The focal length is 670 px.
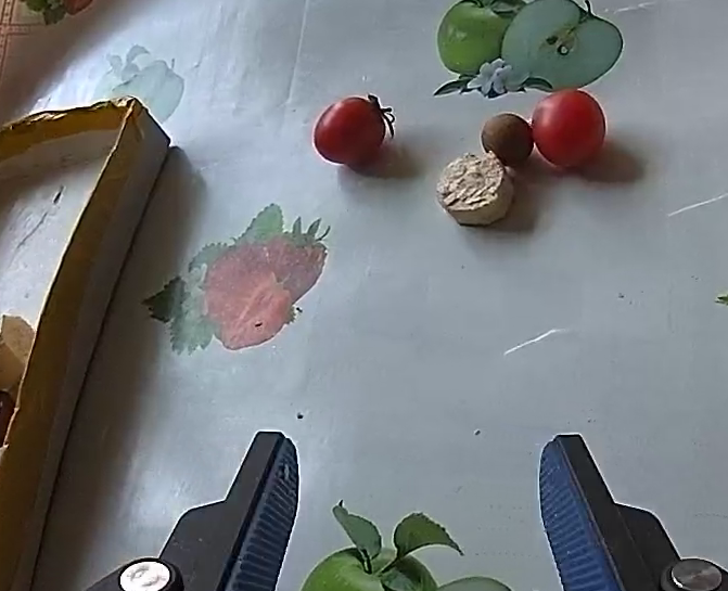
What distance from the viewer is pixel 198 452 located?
25.9 cm

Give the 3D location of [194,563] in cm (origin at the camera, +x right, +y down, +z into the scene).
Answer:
(-2.3, 3.6, 8.4)

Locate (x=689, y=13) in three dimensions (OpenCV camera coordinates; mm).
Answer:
(153, -134, 270)

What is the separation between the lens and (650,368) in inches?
7.92

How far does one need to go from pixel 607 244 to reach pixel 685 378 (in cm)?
6.2

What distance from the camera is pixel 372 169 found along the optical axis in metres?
0.30

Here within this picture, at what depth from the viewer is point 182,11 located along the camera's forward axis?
1.356 ft

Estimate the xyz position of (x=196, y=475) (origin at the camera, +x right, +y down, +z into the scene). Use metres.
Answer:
(-0.067, 0.071, 0.253)

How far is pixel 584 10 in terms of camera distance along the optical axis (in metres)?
0.29

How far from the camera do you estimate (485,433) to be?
21.5 cm

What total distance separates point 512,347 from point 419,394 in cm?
3.7

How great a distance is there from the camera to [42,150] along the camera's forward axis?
403 millimetres

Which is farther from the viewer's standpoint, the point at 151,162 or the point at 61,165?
the point at 61,165

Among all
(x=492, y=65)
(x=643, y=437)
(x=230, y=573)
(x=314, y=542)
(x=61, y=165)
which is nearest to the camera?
(x=230, y=573)

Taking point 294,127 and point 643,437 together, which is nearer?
point 643,437

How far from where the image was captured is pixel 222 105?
1.208 feet

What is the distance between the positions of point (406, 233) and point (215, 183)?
0.12 m

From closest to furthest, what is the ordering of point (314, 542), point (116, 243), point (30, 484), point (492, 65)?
point (314, 542) → point (30, 484) → point (492, 65) → point (116, 243)

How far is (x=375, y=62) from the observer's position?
13.06 inches

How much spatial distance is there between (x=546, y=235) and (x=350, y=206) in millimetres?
92

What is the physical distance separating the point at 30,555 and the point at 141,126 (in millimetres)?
228

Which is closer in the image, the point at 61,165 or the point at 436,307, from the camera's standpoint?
the point at 436,307

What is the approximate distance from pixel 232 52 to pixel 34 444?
9.77 inches
